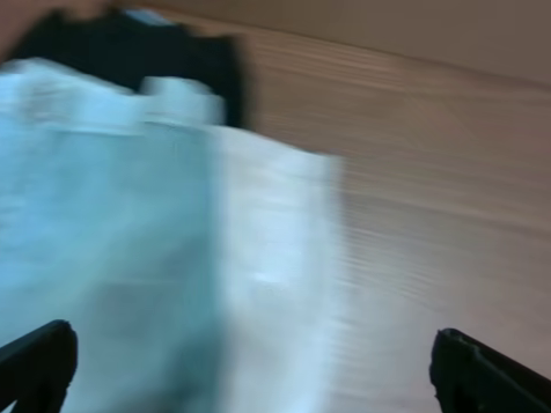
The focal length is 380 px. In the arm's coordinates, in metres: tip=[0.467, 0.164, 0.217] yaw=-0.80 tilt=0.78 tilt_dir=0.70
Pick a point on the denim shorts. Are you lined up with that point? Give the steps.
Denim shorts: at (76, 249)
Spot straight below the gripper: (236, 336)
Error right in the picture ≈ -0.120 m
Error up in the picture ≈ 0.060 m
Picture right, in the arm's axes = (cos(yaw), sin(yaw)) = (cos(-0.80), sin(-0.80)) = (0.697, -0.717)
Picture up, in the arm's axes = (-sin(yaw), cos(yaw)) = (0.717, 0.697)
Move = error right · picture right + error up · picture up = -0.120 · (0.697, -0.717) + 0.060 · (0.717, 0.697) = (-0.041, 0.128) m
Goal = tip + move = (0.467, 0.164) + (-0.041, 0.128) = (0.426, 0.292) m
Length of the move = √((-0.041)² + 0.128²) = 0.134 m
Lined up (within 0.02 m)? 0.134 ≥ 0.02, so no
